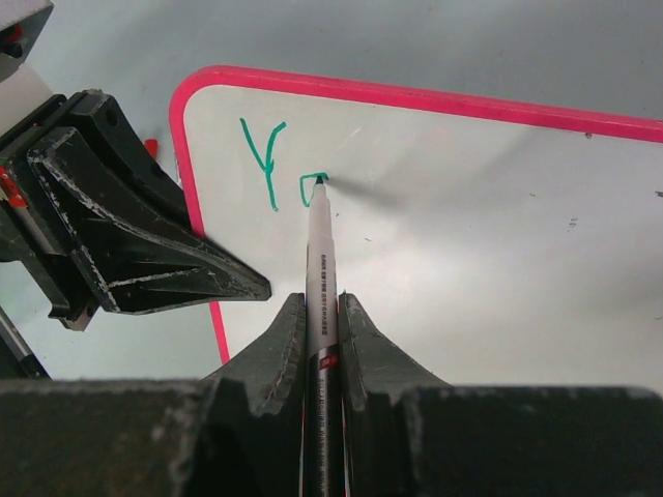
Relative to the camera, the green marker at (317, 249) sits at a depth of 15 centimetres.
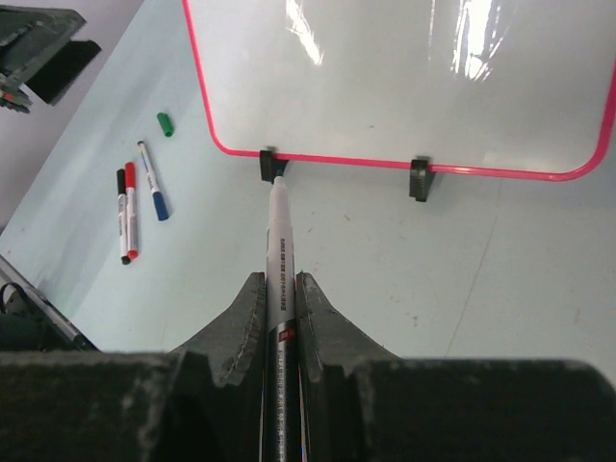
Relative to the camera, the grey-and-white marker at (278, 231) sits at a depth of 15 centimetres.
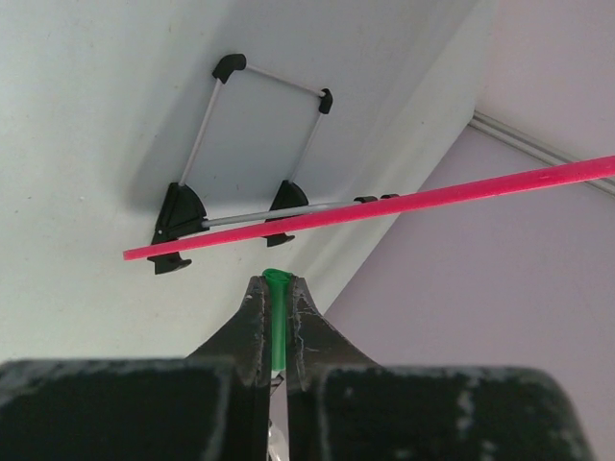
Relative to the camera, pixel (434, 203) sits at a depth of 16 centimetres.
